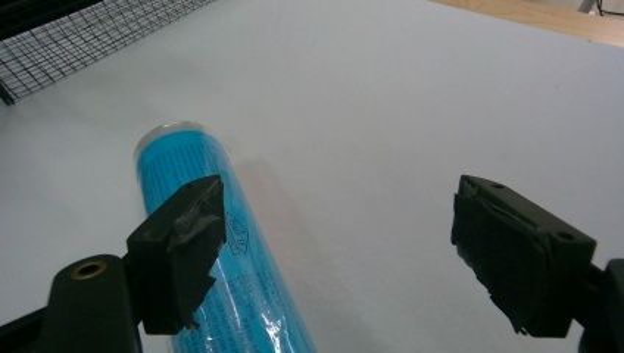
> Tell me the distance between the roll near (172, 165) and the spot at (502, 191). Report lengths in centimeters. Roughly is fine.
Looks like 16 centimeters.
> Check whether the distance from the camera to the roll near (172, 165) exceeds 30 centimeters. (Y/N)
N
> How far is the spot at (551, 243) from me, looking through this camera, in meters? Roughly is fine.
Somewhere near 0.06 meters.
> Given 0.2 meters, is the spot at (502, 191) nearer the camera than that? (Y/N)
Y
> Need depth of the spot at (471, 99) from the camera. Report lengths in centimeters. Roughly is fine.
The spot at (471, 99) sits about 27 centimeters away.
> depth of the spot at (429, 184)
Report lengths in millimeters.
Looks like 224 millimeters.
